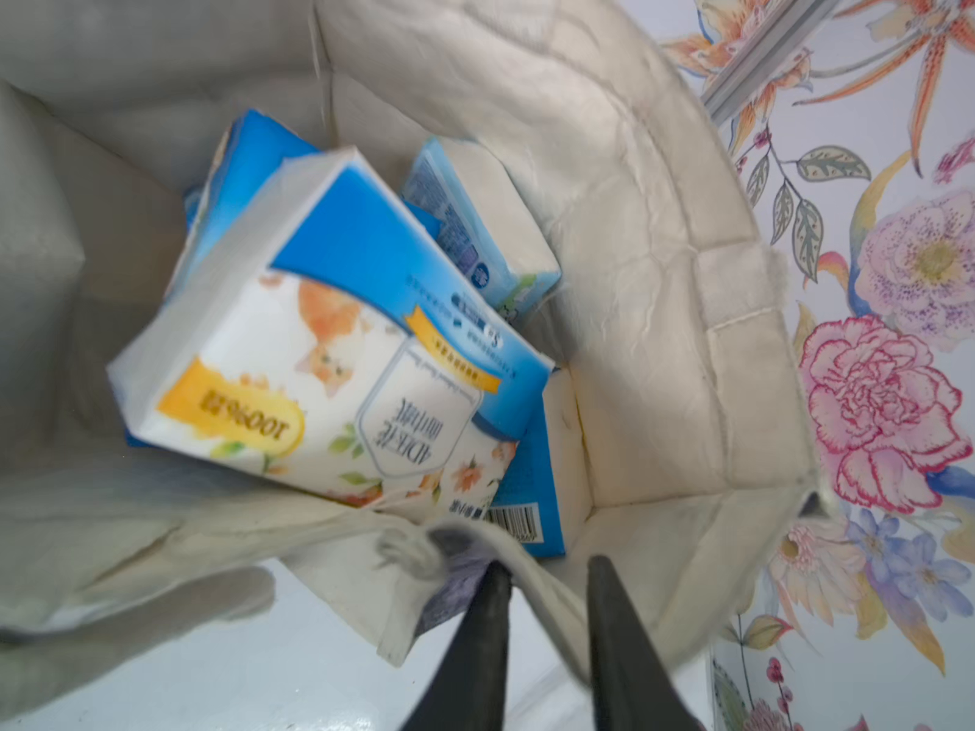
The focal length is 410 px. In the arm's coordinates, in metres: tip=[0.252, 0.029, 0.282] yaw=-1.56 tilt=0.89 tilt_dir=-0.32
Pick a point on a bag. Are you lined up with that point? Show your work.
Bag: at (680, 267)
Going straight down, the gripper lands at: (550, 583)
Offset right in the picture: about 0.073 m
Offset up in the picture: about 0.111 m
Picture right, in the arm's axes = (cos(yaw), sin(yaw)) = (cos(-1.56), sin(-1.56)) = (0.011, -1.000)
Picture up, in the arm's axes = (-sin(yaw), cos(yaw)) = (1.000, 0.011)
Move = offset right * picture right + offset up * picture up = 0.073 * (0.011, -1.000) + 0.111 * (1.000, 0.011) = (0.112, -0.072) m
Target = tip + move = (0.252, 0.029) + (0.112, -0.072) = (0.364, -0.043) m
Length of the move = sqrt(0.112^2 + (-0.072)^2) = 0.133 m
Lined up (within 0.02 m)? 0.133 >= 0.02, so no
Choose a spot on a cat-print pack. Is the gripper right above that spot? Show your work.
Cat-print pack: at (327, 367)
Going straight down, the gripper lands at: (550, 583)
Offset right in the picture: about -0.059 m
Offset up in the picture: about 0.053 m
Picture right, in the arm's axes = (cos(yaw), sin(yaw)) = (cos(-1.56), sin(-1.56)) = (0.011, -1.000)
Picture up, in the arm's axes = (-sin(yaw), cos(yaw)) = (1.000, 0.011)
Move = offset right * picture right + offset up * picture up = -0.059 * (0.011, -1.000) + 0.053 * (1.000, 0.011) = (0.052, 0.060) m
Target = tip + move = (0.252, 0.029) + (0.052, 0.060) = (0.304, 0.089) m
Length of the move = sqrt(0.052^2 + 0.060^2) = 0.079 m
Lined up (within 0.02 m)? 0.079 >= 0.02, so no
